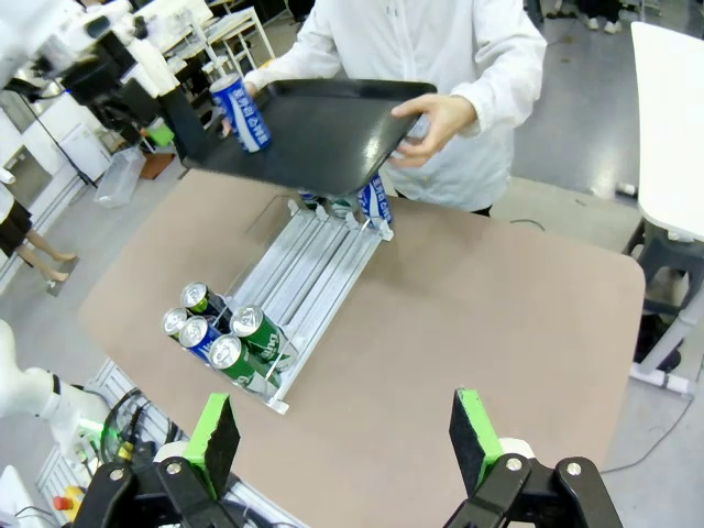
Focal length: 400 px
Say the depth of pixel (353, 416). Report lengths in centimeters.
Estimated at 56.7 cm.
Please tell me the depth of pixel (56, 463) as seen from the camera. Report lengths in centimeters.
Roughly 81.6 cm from the viewpoint.
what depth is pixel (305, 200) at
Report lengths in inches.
About 32.4 in.
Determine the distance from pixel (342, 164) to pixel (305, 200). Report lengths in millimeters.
Approximately 304 mm.
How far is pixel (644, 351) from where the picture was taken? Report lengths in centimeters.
Maybe 128.0 cm.
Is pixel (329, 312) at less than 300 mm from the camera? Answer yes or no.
No
